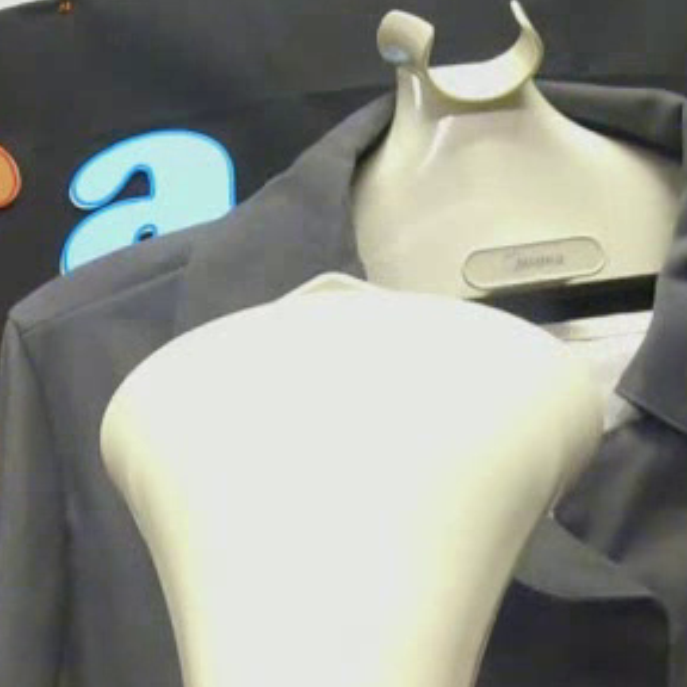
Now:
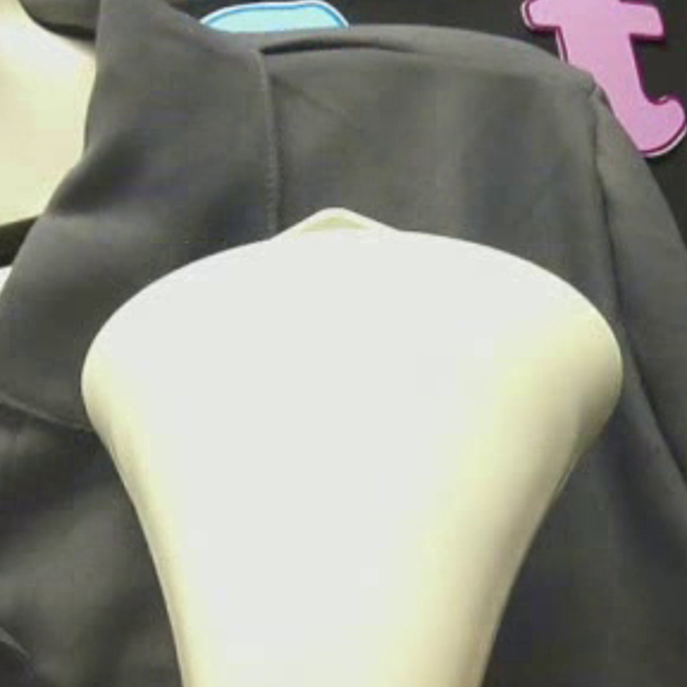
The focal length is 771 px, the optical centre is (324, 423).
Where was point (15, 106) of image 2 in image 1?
[588, 182]
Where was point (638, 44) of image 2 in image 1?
out of view
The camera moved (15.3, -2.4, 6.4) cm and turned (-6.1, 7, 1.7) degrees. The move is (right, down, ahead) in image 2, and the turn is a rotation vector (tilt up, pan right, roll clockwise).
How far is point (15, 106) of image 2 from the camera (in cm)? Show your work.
In image 1: (588, 182)
Lens distortion: too large to triangulate
Depth by eye ~ 18.9 cm
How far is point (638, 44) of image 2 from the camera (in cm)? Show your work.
In image 1: out of view, so can't triangulate
Depth by eye ~ 78.8 cm
